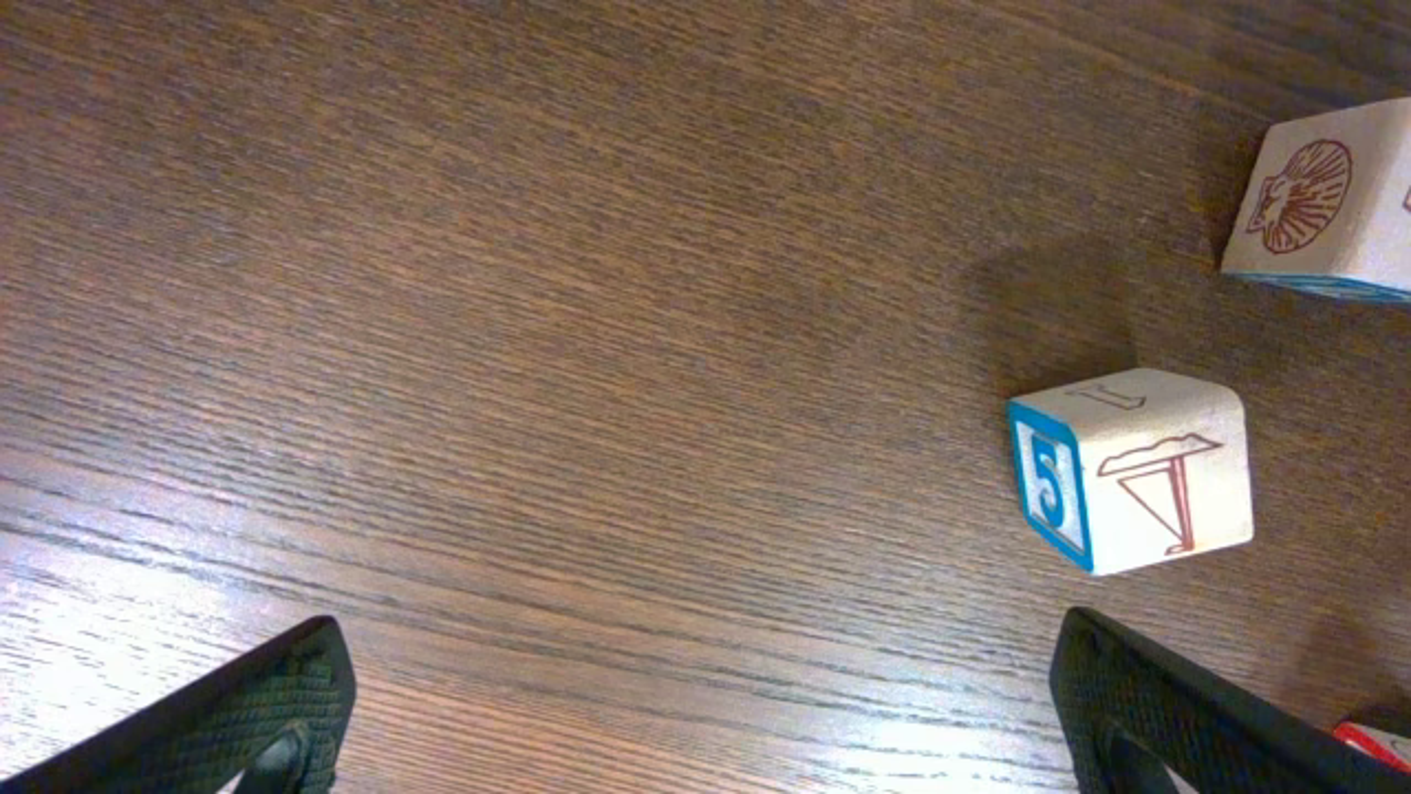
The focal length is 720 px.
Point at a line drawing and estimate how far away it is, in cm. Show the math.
Pixel: (1149, 462)
Edge pixels: (1098, 470), (1187, 496)
Size in pixels = √((1187 − 1098)² + (496 − 470)²) = 93 px
Actual size ≈ 1.8 cm
Distance = focal length × actual size / size in pixels = 720 × 1.8 / 93 = 13.9 cm
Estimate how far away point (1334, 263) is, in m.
0.12
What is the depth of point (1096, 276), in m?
0.15
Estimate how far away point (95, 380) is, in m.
0.15
